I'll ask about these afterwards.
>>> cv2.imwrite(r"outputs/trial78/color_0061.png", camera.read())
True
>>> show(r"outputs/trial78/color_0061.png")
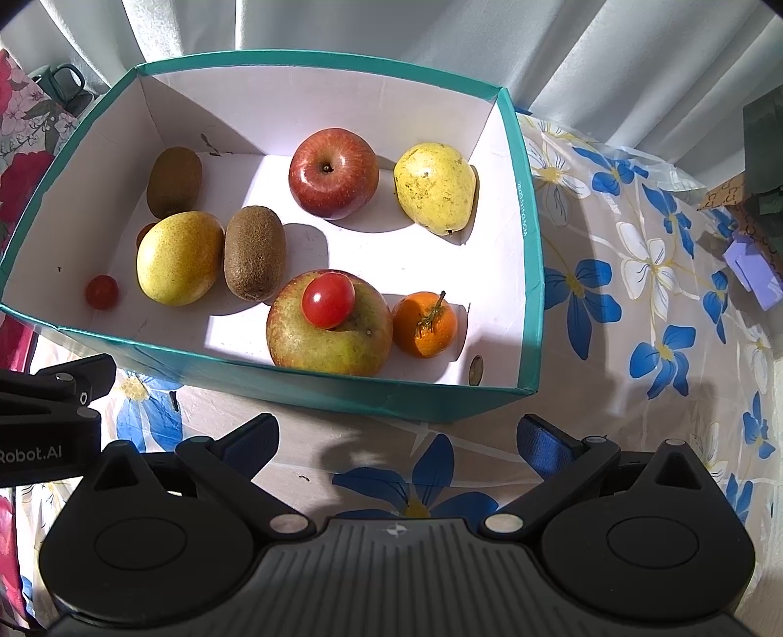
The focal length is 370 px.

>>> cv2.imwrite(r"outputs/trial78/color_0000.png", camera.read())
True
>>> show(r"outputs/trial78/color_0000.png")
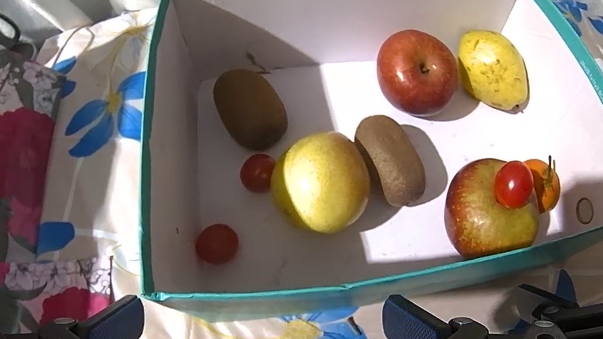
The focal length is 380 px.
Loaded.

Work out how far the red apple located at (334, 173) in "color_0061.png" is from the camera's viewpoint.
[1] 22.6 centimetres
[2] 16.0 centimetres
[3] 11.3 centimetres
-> 1
